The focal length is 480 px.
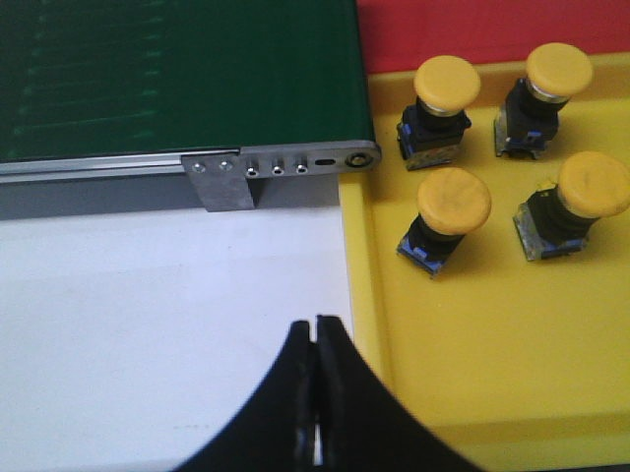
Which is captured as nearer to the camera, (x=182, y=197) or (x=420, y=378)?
(x=420, y=378)

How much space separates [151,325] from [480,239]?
0.719 ft

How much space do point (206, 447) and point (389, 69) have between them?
31.9 cm

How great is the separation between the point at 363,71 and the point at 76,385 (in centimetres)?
25.6

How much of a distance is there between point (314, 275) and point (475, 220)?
114 mm

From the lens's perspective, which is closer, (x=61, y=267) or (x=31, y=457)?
(x=31, y=457)

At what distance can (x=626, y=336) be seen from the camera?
0.291 metres

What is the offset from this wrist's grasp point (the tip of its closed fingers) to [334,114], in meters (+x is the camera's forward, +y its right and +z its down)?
(0.166, 0.010, -0.096)

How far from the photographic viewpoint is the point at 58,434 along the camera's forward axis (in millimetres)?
280

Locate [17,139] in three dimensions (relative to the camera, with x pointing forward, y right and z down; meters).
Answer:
(0.279, -0.168, -0.049)

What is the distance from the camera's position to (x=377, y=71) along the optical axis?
344 millimetres

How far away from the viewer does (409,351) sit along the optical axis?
11.53 inches

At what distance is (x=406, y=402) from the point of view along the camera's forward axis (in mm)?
281

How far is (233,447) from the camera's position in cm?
6.6

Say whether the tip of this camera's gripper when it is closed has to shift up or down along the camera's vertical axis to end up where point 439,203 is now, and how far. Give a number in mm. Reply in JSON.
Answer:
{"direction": "up", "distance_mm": 43}

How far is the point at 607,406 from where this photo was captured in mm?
276

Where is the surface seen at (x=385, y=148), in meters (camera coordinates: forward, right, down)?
(0.352, 0.053, -0.055)

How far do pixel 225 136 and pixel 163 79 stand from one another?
0.191 feet

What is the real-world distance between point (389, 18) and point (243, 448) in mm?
399

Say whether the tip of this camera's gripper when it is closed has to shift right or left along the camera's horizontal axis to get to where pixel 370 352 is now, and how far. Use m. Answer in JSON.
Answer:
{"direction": "right", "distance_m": 0.029}

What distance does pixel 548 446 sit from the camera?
24.5cm

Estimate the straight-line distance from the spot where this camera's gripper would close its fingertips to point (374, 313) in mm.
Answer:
162

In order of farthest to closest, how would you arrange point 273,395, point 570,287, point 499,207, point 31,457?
point 499,207 > point 570,287 > point 31,457 > point 273,395

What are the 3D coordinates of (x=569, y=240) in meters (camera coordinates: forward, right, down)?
(0.287, 0.151, 0.009)

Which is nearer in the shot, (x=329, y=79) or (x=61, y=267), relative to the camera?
(x=329, y=79)

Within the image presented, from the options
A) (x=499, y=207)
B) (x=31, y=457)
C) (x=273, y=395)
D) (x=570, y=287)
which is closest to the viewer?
(x=273, y=395)

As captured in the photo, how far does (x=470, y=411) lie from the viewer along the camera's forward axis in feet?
0.914
